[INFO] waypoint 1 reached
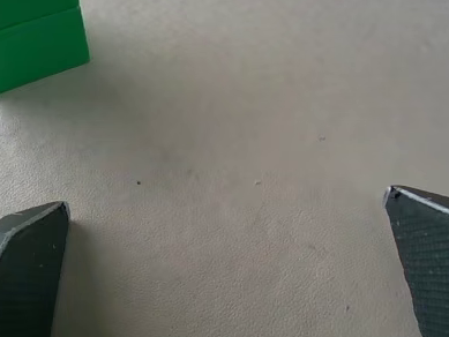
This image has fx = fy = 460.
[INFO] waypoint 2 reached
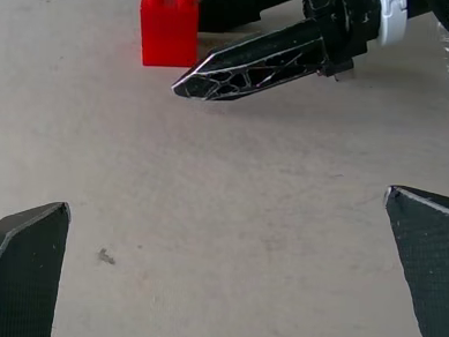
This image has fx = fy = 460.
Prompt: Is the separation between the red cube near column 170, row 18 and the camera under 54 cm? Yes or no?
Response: Yes.

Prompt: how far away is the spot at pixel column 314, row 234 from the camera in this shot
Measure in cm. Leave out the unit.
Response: 20.0

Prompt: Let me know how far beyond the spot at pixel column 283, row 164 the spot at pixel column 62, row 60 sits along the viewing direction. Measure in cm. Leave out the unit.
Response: 4.2

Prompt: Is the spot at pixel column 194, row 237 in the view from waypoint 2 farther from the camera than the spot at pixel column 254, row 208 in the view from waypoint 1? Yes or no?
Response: Yes.

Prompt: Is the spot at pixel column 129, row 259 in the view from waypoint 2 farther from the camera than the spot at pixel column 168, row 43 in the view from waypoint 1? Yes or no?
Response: Yes.

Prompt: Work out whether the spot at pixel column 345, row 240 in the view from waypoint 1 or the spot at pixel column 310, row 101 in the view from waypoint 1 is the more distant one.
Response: spot at pixel column 310, row 101 in the view from waypoint 1

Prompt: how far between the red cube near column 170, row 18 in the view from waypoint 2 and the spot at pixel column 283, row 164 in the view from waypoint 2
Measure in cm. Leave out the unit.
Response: 9.7

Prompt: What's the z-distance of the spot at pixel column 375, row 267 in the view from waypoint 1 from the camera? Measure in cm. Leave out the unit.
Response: 10.3

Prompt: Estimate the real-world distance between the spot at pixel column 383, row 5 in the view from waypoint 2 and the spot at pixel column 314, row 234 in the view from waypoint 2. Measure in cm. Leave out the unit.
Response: 10.6

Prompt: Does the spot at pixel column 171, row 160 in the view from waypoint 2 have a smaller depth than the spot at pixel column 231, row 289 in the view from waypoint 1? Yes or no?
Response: No.

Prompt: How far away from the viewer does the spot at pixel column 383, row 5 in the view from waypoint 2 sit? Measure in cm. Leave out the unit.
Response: 20.9

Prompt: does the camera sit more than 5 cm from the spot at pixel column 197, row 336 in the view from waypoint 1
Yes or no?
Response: Yes.

